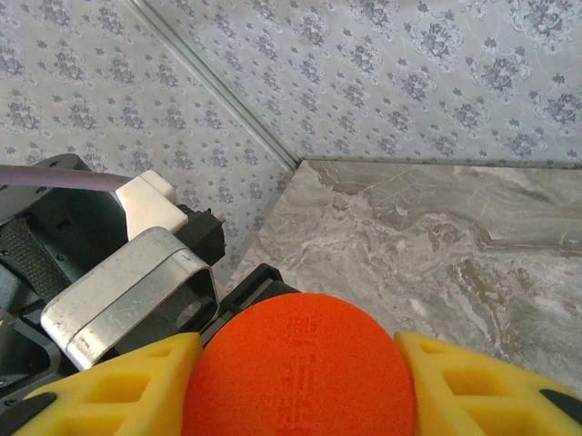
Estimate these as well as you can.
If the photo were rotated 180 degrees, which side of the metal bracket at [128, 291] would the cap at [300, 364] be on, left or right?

Left

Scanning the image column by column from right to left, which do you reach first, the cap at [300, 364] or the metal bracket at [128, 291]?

The cap

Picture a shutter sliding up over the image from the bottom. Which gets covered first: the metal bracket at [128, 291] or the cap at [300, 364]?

The cap

